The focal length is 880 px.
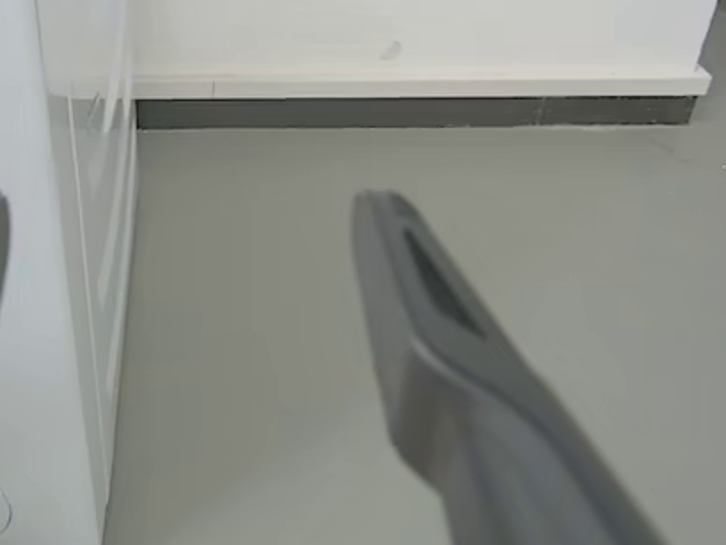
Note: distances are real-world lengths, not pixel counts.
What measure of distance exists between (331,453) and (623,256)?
15.88 inches

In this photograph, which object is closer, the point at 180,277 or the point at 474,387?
the point at 474,387

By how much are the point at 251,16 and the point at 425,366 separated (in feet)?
3.101

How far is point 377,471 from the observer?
2.422 ft

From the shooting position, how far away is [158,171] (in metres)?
0.999

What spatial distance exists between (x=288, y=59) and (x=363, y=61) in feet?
0.287

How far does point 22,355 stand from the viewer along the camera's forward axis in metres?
0.469

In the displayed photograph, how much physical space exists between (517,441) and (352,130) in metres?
1.033

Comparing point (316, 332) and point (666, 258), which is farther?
point (666, 258)

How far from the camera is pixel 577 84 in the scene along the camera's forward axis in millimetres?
1088

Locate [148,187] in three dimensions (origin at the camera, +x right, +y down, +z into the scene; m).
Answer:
(-0.242, -0.096, 0.971)

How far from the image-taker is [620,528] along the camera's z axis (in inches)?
3.13

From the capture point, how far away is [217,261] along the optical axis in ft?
2.929

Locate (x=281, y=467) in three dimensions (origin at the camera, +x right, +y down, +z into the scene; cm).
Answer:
(-6.8, 15.4, 72.7)

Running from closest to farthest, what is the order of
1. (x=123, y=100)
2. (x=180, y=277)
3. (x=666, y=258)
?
(x=123, y=100) → (x=180, y=277) → (x=666, y=258)

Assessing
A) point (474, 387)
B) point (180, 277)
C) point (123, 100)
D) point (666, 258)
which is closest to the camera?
point (474, 387)

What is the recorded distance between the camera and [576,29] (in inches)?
41.44

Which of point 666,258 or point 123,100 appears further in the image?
point 666,258

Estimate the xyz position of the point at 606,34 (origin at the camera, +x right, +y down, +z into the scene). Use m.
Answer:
(0.273, -0.276, 1.065)

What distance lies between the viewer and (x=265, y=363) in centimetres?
80.4

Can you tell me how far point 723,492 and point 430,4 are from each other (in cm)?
55.9

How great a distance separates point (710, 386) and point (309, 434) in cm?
35.5

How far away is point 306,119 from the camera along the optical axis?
1.083 metres
